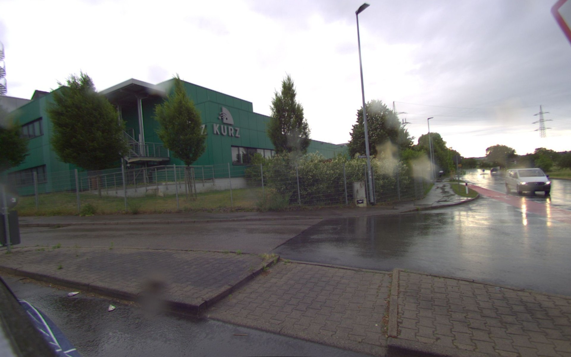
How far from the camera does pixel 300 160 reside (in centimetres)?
1551

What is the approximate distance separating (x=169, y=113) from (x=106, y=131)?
493 centimetres

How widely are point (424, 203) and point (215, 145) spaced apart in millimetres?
14539

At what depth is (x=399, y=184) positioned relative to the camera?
690 inches

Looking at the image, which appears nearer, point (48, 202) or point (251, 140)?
point (48, 202)

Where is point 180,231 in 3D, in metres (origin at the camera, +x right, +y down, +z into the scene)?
(-4.66, 2.41, 13.70)

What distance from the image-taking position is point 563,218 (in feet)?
32.9

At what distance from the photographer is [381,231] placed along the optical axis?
619 inches

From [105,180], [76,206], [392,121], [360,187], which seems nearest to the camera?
[360,187]

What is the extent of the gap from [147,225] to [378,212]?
9684 millimetres

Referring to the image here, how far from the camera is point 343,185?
52.6ft

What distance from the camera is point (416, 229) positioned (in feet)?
61.7

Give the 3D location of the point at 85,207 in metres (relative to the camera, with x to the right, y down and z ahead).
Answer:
(-9.24, 1.38, 14.04)

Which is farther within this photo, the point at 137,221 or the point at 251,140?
the point at 251,140

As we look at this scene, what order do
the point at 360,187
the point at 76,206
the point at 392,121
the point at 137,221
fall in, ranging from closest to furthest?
the point at 137,221 → the point at 360,187 → the point at 76,206 → the point at 392,121

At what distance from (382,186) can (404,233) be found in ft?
10.7

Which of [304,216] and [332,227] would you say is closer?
[304,216]

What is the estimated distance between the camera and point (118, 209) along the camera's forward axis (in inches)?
566

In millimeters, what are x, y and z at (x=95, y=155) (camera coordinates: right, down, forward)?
(-10550, -1202, 16827)

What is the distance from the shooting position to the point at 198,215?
507 inches

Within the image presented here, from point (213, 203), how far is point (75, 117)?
29.3 ft

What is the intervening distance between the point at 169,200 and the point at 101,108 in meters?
6.78

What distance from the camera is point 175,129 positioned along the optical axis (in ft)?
50.1
